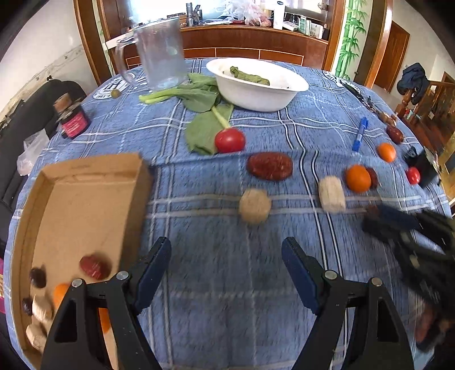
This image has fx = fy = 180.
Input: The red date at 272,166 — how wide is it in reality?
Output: 2.7 cm
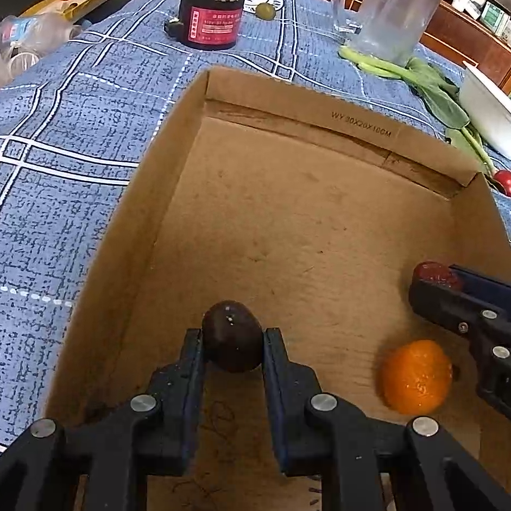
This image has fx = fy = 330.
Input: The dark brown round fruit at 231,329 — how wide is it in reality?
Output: 2.1 cm
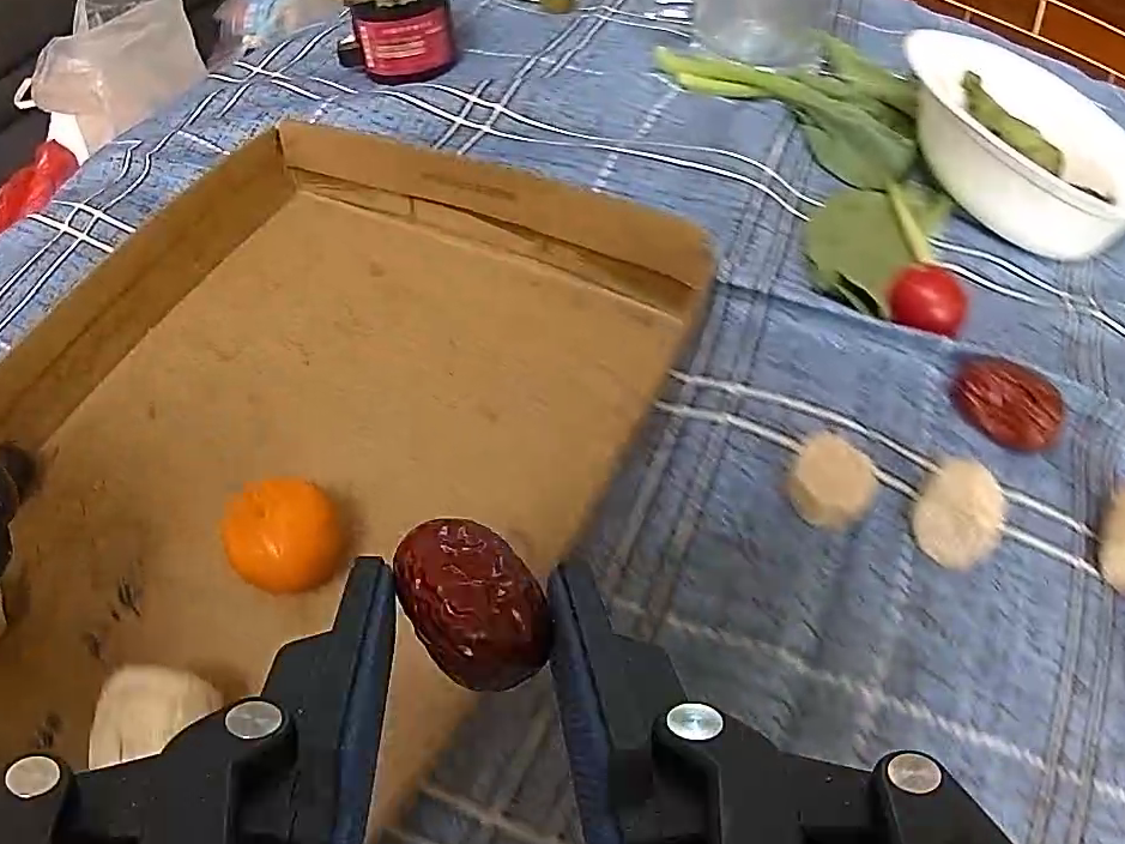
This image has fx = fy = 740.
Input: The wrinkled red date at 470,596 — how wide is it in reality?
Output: 2.1 cm
